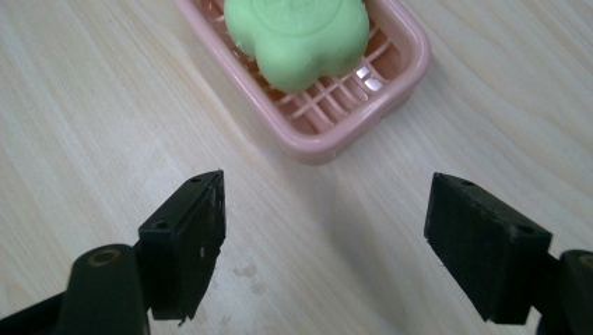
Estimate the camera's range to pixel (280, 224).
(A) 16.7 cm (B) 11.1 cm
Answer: A
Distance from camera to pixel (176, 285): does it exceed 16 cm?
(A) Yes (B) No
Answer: B
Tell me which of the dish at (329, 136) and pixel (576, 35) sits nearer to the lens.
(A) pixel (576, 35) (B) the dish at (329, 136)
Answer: B
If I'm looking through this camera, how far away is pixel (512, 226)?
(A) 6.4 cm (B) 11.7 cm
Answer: A
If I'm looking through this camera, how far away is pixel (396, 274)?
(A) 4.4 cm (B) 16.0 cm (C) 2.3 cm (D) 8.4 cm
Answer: B
